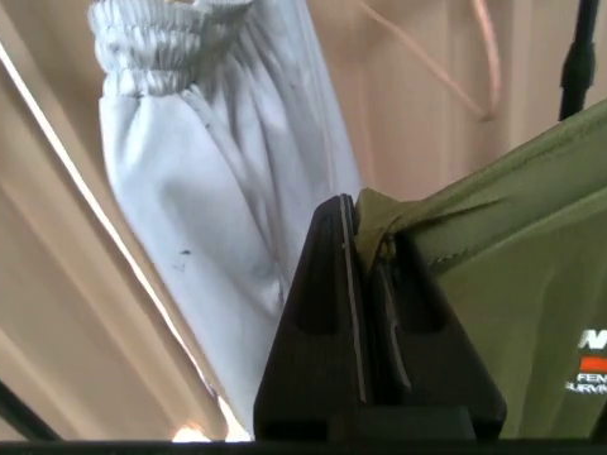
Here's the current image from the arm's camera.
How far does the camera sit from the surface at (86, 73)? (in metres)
The surface at (86, 73) sits about 0.509 metres away.

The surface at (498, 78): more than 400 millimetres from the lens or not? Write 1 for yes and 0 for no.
1

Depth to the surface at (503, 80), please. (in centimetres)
About 71.1 centimetres.

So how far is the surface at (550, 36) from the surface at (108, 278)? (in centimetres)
Looks like 85.3 centimetres.

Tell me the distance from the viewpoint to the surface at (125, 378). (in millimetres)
About 807 millimetres.

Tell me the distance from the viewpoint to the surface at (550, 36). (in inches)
26.9 inches or so.

